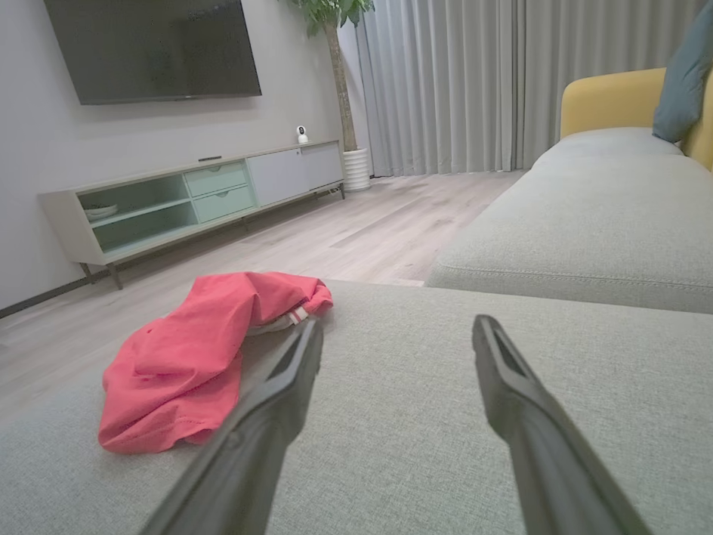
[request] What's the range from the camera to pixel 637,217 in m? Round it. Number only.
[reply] 0.6
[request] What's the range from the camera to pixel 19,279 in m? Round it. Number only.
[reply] 1.9
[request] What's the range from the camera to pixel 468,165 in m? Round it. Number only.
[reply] 3.7
